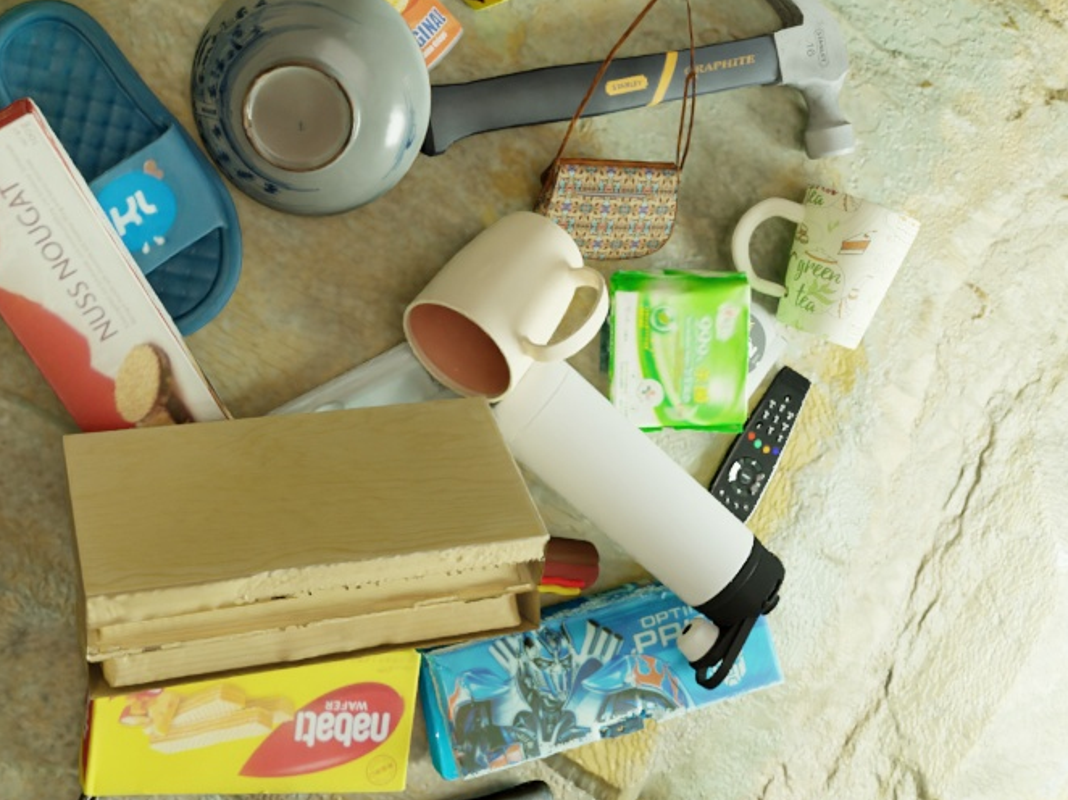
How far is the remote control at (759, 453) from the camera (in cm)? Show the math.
Opposite edges: (795, 371), (726, 507)
Actual size across the line of sight ≈ 10.9 cm
Size in pixels = √((795 - 726)² + (507 - 371)²) = 153 px
Focal length ≈ 1480 px
Distance from the camera = focal length × actual size / size in pixels = 1480 × 10.9 / 153 = 105.4 cm
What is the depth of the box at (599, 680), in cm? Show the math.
Opposite edges: (425, 726), (767, 620)
Actual size across the line of sight ≈ 23.9 cm
Size in pixels = √((767 - 425)² + (726 - 620)²) = 358 px
Distance from the camera = focal length × actual size / size in pixels = 1480 × 23.9 / 358 = 98.8 cm
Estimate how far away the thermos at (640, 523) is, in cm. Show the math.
Opposite edges: (528, 371), (746, 638)
Actual size across the line of sight ≈ 22.4 cm
Size in pixels = √((746 - 528)² + (638 - 371)²) = 345 px
Distance from the camera = focal length × actual size / size in pixels = 1480 × 22.4 / 345 = 96.1 cm
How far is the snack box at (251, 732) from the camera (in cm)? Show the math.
Opposite edges: (87, 725), (412, 719)
Actual size across the line of sight ≈ 20.1 cm
Size in pixels = √((412 - 87)² + (725 - 719)²) = 325 px
Distance from the camera = focal length × actual size / size in pixels = 1480 × 20.1 / 325 = 91.5 cm
